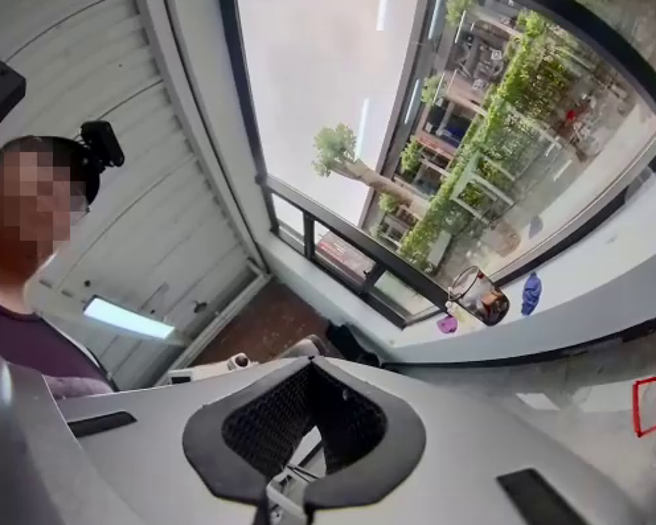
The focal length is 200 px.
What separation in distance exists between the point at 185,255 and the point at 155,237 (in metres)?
0.477

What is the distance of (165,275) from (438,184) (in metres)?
2.638

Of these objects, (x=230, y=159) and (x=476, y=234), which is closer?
(x=476, y=234)

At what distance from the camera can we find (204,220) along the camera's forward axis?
1.935 metres

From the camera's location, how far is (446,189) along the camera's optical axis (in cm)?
98.7

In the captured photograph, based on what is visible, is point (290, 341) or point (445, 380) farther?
point (290, 341)

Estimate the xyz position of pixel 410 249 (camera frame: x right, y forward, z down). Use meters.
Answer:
(0.623, 1.471, -0.099)

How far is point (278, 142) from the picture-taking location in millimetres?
1455

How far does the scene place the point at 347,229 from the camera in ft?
5.297

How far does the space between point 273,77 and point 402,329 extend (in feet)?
8.441

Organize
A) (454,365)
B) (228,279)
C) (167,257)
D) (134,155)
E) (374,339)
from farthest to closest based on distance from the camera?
(228,279), (374,339), (167,257), (454,365), (134,155)

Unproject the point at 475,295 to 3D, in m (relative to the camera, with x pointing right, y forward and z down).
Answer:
(0.750, 0.905, 0.165)

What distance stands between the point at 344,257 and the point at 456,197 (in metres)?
1.308

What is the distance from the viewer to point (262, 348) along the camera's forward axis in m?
2.856

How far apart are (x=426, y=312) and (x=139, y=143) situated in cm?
279.1

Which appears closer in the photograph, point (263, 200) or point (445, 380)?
point (445, 380)

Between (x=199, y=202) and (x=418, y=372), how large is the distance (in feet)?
9.514

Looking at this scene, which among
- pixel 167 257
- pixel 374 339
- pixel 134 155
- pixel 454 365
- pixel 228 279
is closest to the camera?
pixel 134 155

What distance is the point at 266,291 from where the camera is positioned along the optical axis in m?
3.263

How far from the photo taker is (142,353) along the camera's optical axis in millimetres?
2006

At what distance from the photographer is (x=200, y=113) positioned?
3.557 feet

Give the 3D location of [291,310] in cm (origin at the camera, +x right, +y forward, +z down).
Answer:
(-58.1, 315.6, 77.5)

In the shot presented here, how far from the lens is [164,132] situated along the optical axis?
109.2 cm
